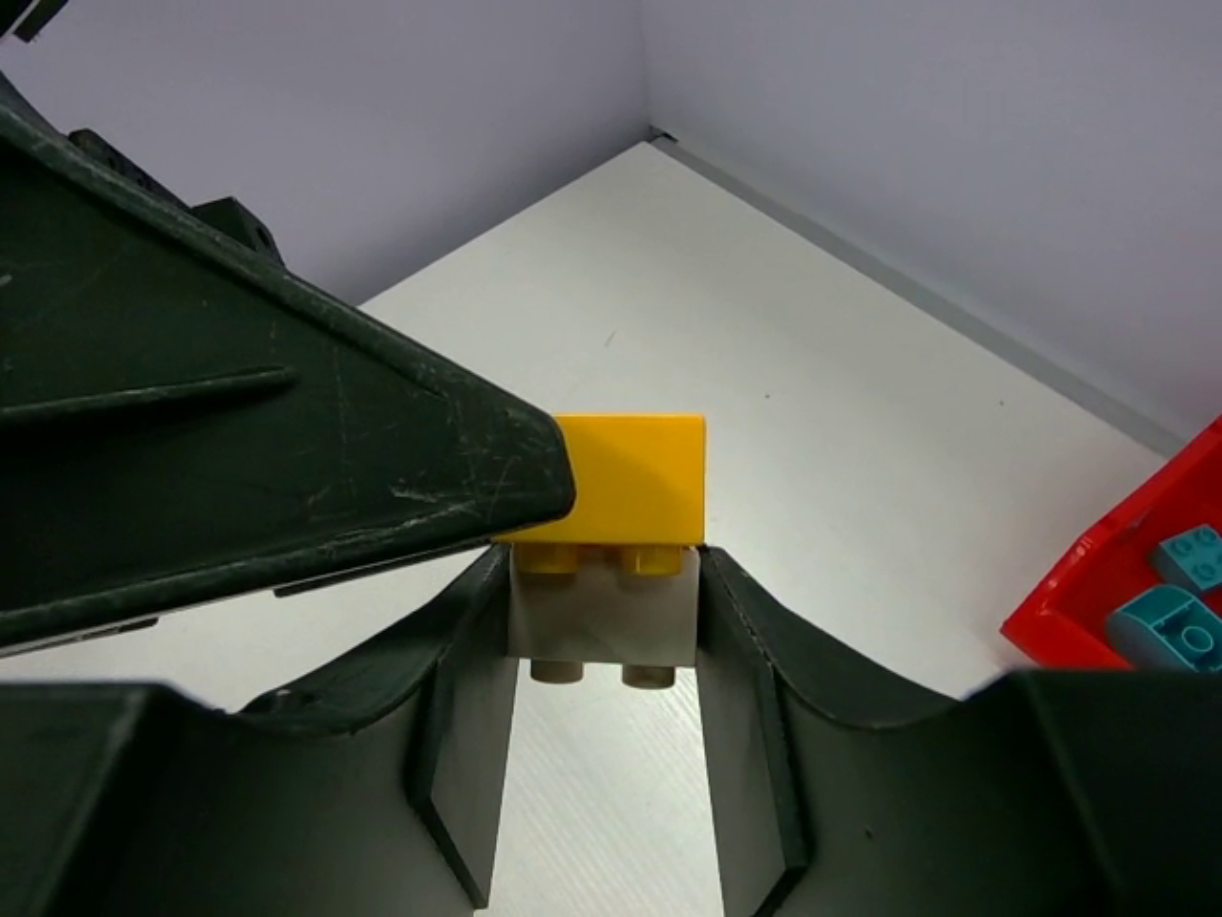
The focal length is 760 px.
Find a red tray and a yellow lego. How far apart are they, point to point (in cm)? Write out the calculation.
Red tray: pixel (1054, 640), depth ≈ 37.4 cm
Yellow lego: pixel (638, 463), depth ≈ 11.1 cm
Difference across the image ≈ 24.0 cm
Depth difference = 37.4 − 11.1 = 26.3 cm
Straight-line distance = √(difference across the image² + depth difference²) = √(24.0² + 26.3²) = 35.6 cm
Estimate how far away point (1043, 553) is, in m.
0.442
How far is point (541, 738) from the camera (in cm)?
42.0
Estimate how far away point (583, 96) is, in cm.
73.2
